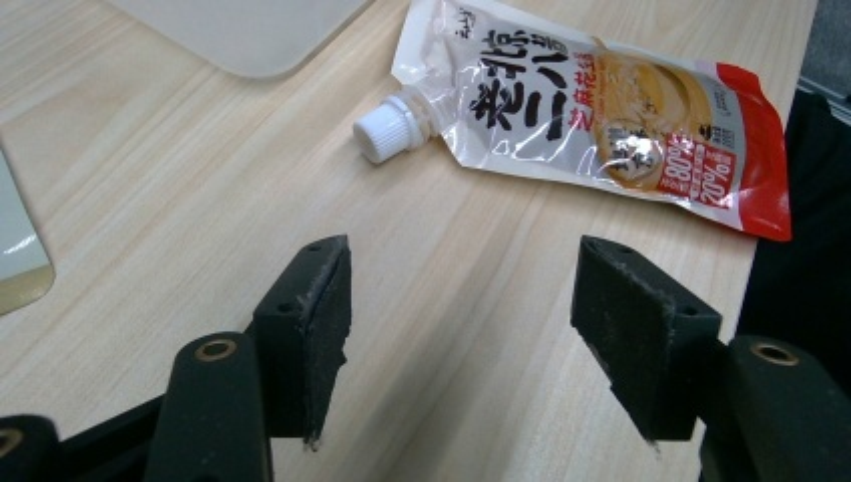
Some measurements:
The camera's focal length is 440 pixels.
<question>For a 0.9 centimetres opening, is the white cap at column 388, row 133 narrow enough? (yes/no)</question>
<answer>No</answer>
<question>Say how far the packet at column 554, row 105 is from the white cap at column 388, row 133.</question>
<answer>About 6.4 centimetres apart.</answer>
